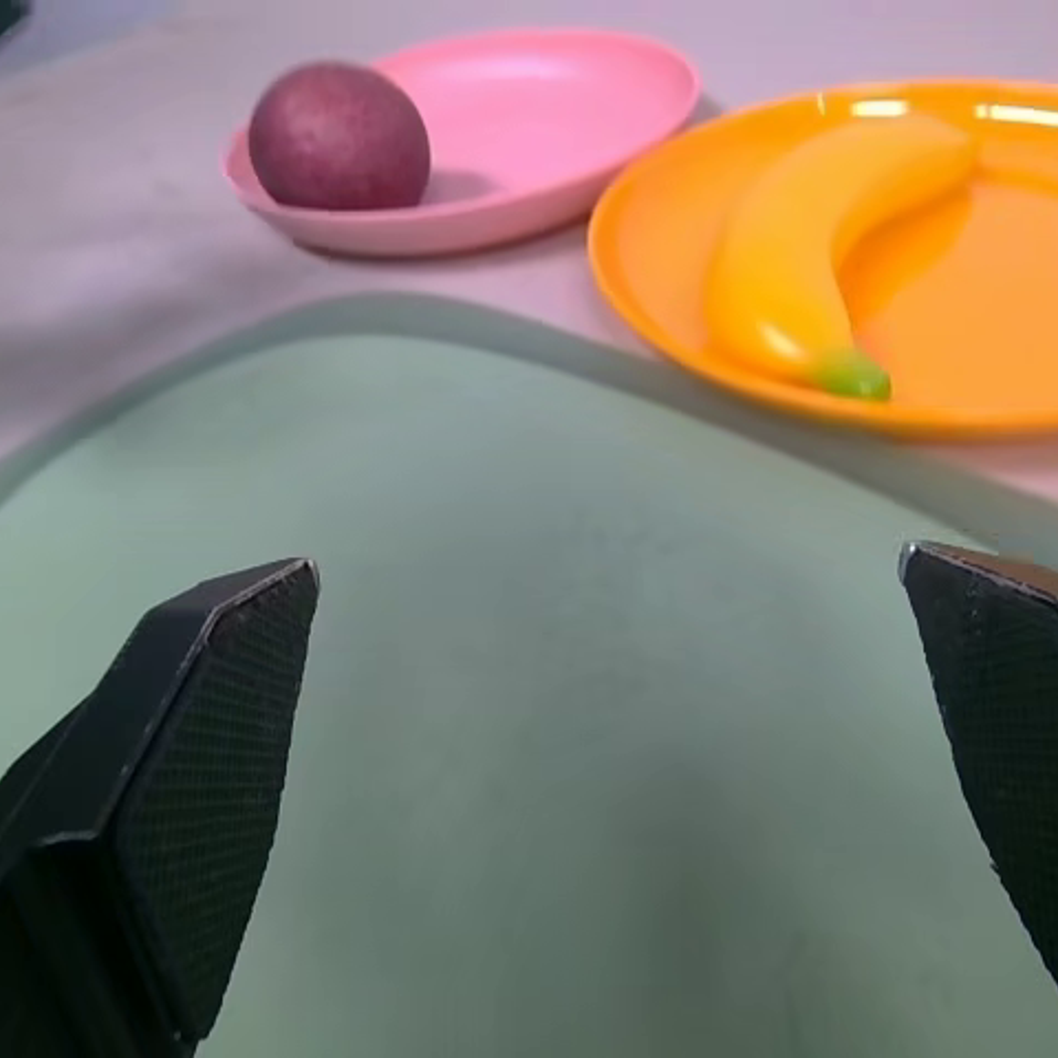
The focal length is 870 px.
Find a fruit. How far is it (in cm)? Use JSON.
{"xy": [336, 137], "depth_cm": 31.2}
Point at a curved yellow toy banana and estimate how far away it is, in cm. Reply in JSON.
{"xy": [776, 314], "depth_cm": 21.7}
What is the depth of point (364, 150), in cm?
31.5
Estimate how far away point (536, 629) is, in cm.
18.4
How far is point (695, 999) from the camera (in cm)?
12.6
